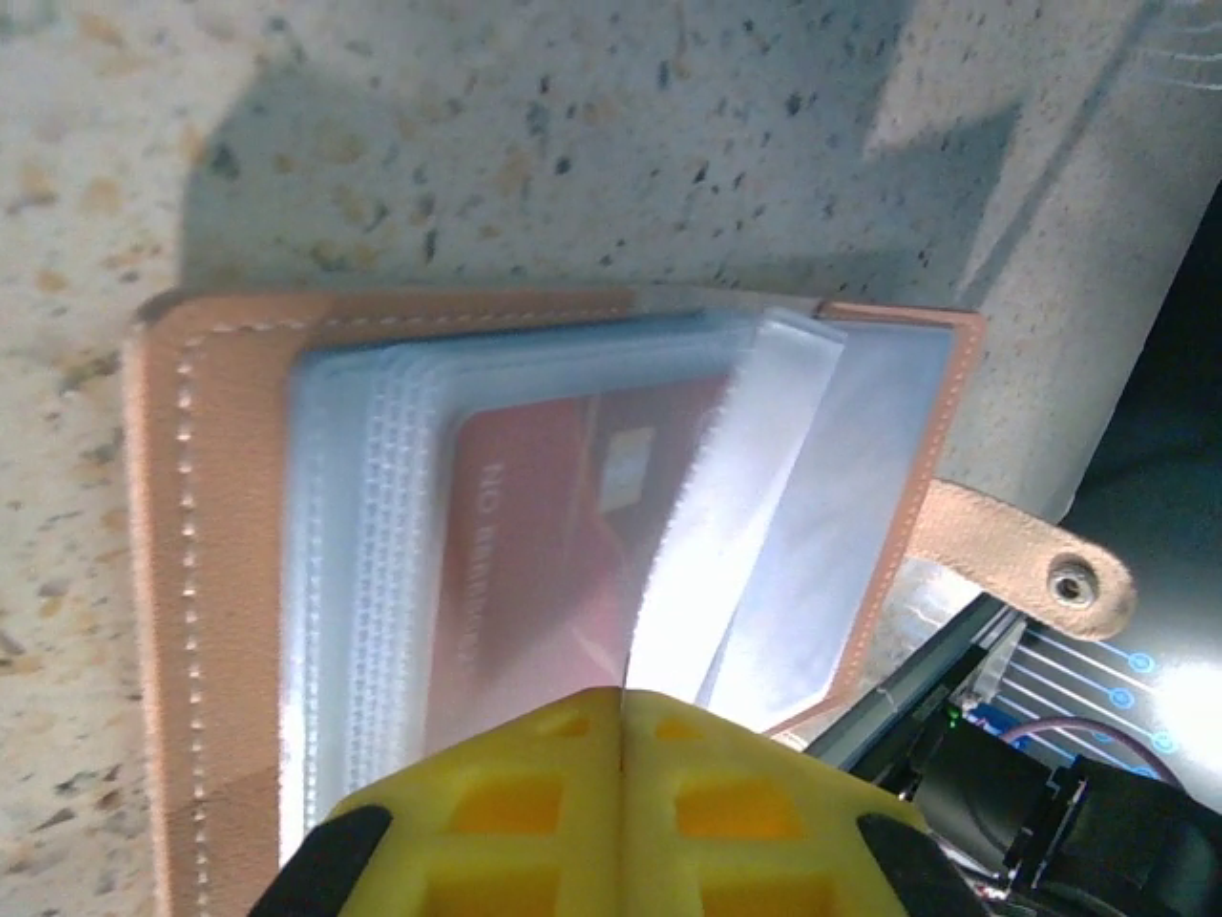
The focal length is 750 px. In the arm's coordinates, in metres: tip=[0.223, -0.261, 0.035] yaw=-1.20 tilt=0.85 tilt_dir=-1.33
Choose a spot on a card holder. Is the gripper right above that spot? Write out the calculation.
Card holder: at (212, 575)
Spot straight below the gripper: (534, 665)
Gap right in the image ≈ -0.032 m
Gap up in the image ≈ 0.033 m
Image right, in the arm's axes = (cos(yaw), sin(yaw)) = (cos(-1.20), sin(-1.20)) = (0.362, -0.932)
Image up, in the arm's axes = (-sin(yaw), cos(yaw)) = (0.932, 0.362)
Move = gap right · image right + gap up · image up = -0.032 · (0.362, -0.932) + 0.033 · (0.932, 0.362) = (0.019, 0.042) m
Goal = tip + move = (0.223, -0.261) + (0.019, 0.042) = (0.242, -0.219) m
Distance to move = √(0.019² + 0.042²) = 0.046 m
Lined up (within 0.02 m)? 0.046 ≥ 0.02, so no
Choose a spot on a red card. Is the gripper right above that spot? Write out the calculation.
Red card: at (545, 554)
Spot straight below the gripper: (534, 665)
Gap right in the image ≈ 0.003 m
Gap up in the image ≈ 0.018 m
Image right, in the arm's axes = (cos(yaw), sin(yaw)) = (cos(-1.20), sin(-1.20)) = (0.362, -0.932)
Image up, in the arm's axes = (-sin(yaw), cos(yaw)) = (0.932, 0.362)
Move = gap right · image right + gap up · image up = 0.003 · (0.362, -0.932) + 0.018 · (0.932, 0.362) = (0.018, 0.004) m
Goal = tip + move = (0.223, -0.261) + (0.018, 0.004) = (0.241, -0.257) m
Distance to move = √(0.018² + 0.004²) = 0.018 m
Lined up (within 0.02 m)? 0.018 < 0.02, so yes
